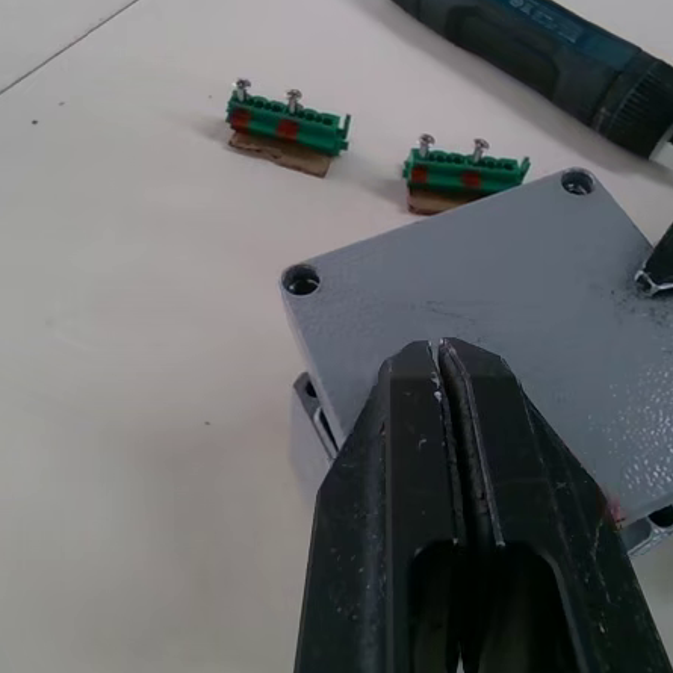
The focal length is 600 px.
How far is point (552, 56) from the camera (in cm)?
26.5
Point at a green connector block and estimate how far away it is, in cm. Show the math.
Position in the image: (315, 130)
Endpoints: (227, 111), (347, 137)
Span in pixels = √((347 − 227)² + (137 − 111)²) = 123 px
True span ≈ 4.7 cm
Depth = focal length × true span ÷ span in pixels = 600 × 4.7 ÷ 123 = 22.9 cm
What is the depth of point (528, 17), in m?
0.269
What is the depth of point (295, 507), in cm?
16.2
